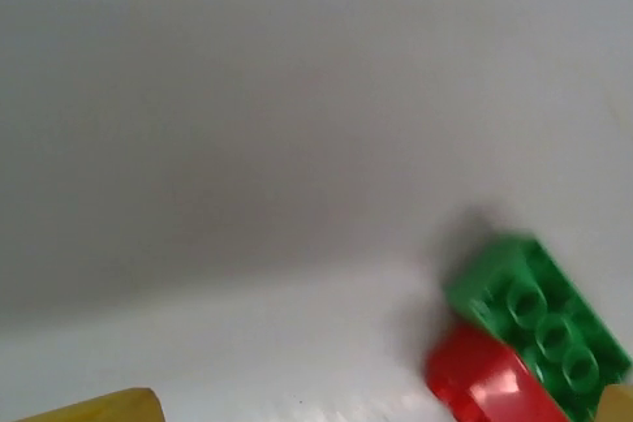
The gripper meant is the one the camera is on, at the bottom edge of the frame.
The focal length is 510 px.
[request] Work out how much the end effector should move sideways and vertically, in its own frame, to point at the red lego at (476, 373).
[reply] Right: 0.03 m / down: 0.03 m
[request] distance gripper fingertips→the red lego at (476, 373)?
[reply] 0.07 m
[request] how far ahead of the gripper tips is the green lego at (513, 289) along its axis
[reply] 0.07 m
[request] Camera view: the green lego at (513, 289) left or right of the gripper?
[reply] Right
